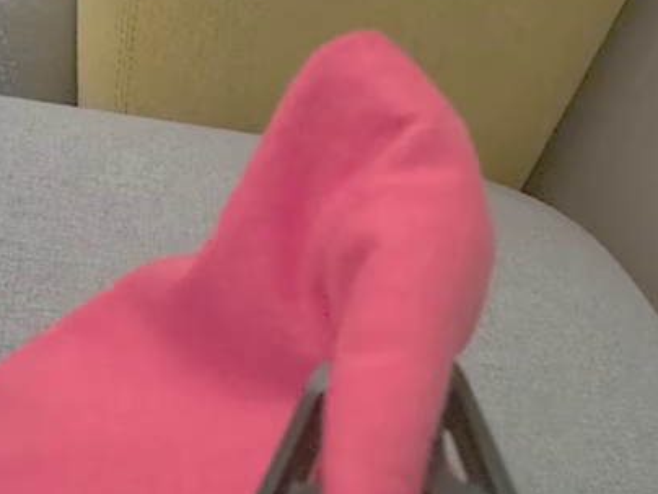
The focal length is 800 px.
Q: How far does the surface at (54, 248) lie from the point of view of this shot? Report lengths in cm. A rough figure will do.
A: 29 centimeters
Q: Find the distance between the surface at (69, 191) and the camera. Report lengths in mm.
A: 320 millimeters
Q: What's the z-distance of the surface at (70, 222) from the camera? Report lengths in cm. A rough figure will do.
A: 31 centimeters
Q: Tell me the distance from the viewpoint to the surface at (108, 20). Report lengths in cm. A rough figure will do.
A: 47 centimeters
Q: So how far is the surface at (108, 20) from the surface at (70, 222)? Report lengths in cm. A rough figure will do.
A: 21 centimeters
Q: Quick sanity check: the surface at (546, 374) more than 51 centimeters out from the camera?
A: No
